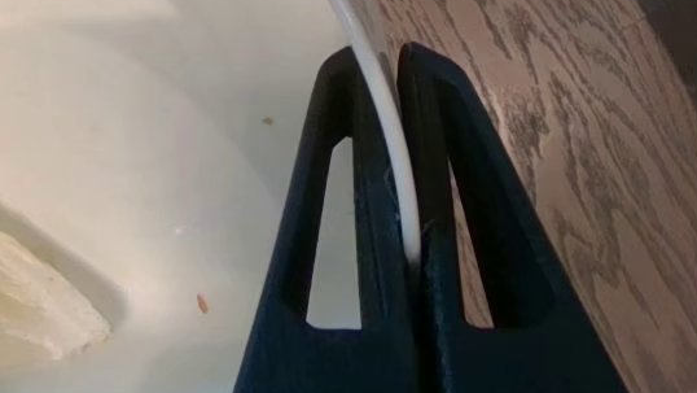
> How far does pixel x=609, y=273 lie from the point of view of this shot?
26.5 in.
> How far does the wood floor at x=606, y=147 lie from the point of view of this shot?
26.2 in.
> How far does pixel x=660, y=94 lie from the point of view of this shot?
26.2 in.
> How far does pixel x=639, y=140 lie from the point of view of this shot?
26.3 in.
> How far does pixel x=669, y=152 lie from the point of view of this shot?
26.4 in.
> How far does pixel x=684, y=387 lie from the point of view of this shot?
27.2 in.
